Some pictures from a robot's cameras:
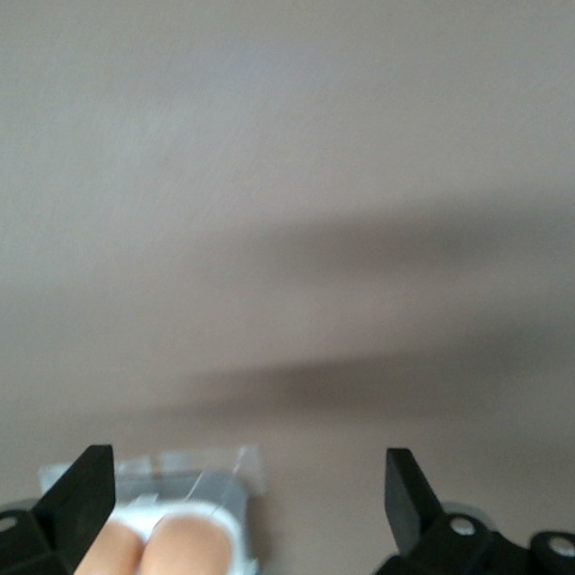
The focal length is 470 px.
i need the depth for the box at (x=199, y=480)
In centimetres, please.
25.4

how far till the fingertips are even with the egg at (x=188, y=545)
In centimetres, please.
4.5

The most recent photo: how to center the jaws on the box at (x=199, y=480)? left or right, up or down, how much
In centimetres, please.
3.5 to the left, 5.6 down

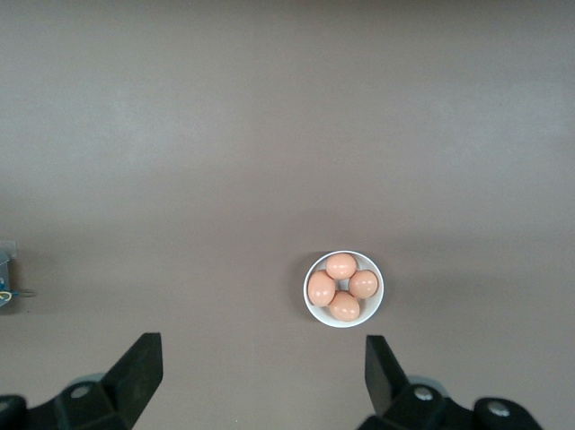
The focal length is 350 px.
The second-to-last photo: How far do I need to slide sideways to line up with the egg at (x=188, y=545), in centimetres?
3.4 to the left

